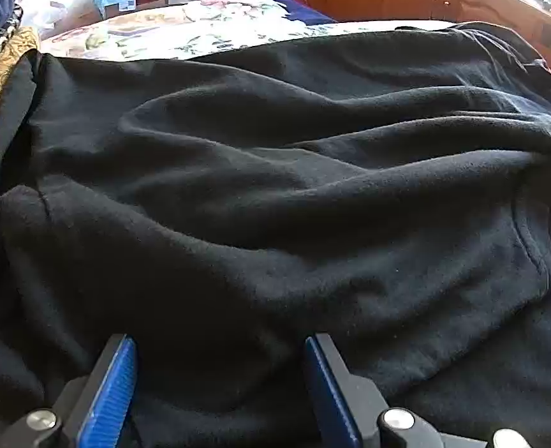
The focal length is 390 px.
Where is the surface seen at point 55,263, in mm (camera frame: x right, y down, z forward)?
(-72, 13, 114)

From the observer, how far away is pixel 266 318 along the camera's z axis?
0.369 ft

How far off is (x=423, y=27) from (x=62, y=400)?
474 mm

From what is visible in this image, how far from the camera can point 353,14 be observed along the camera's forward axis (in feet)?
5.381

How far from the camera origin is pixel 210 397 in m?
0.105

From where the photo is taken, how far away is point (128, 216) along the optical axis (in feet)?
0.399

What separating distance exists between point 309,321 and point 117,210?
72mm

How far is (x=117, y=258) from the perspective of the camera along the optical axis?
115 millimetres

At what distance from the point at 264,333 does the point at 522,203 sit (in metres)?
0.158

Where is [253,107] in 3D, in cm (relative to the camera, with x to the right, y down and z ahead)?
(-1.0, -5.8, 19.0)

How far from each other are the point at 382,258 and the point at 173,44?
100.1cm

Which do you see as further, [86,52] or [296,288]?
[86,52]

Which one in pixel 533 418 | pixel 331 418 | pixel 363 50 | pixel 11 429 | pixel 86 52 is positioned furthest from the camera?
pixel 86 52

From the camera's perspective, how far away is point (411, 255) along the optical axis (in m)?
0.143

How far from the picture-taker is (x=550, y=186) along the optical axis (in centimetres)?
18.5

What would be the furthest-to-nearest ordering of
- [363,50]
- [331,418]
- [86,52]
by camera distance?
[86,52]
[363,50]
[331,418]

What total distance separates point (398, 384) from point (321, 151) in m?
0.106

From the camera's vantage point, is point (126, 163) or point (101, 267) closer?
point (101, 267)

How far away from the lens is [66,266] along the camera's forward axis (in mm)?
114

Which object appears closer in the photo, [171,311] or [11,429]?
[11,429]

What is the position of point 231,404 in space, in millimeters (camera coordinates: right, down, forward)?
(-12, 52, 104)

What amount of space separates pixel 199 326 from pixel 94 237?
4.5cm

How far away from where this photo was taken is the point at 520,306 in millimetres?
138
